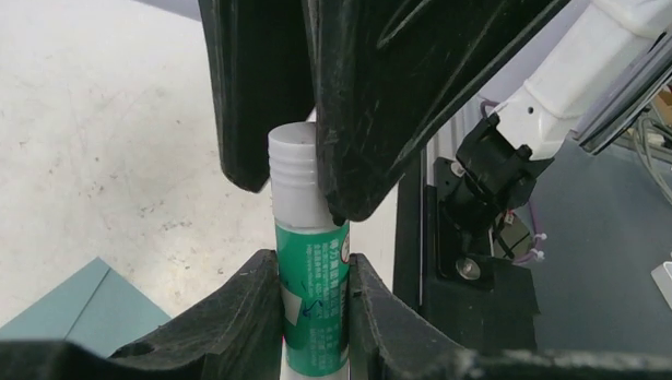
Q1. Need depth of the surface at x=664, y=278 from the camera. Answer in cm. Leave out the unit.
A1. 62.4

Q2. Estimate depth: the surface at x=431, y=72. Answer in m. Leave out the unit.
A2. 0.106

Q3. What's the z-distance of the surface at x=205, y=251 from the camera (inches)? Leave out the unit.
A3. 18.2

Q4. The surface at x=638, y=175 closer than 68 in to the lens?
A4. Yes

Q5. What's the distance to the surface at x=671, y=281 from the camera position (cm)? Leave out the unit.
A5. 61.5

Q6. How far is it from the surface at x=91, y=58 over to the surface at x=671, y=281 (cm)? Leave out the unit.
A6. 80.1

